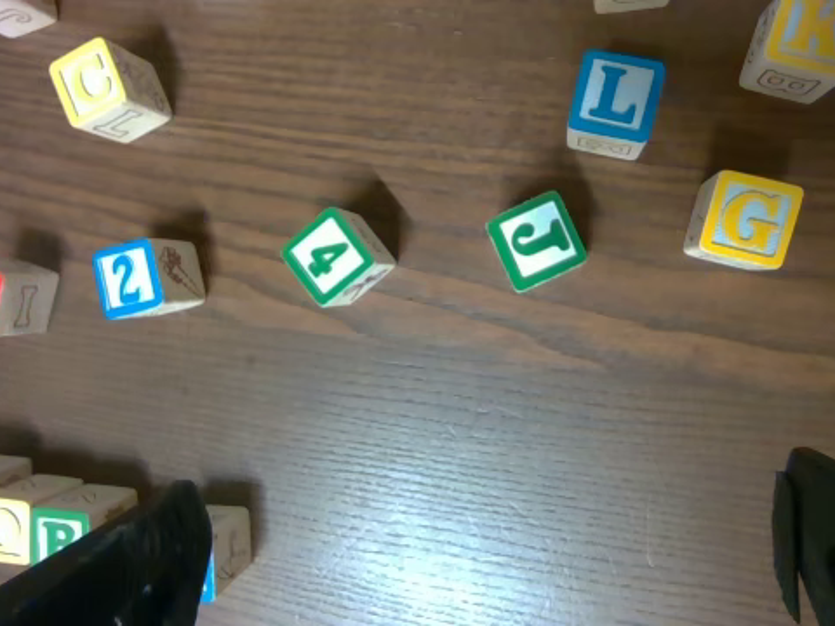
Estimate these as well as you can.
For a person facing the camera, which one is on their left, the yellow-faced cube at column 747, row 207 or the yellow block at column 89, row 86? the yellow-faced cube
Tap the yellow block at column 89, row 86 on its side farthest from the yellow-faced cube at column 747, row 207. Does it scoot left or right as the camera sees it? right
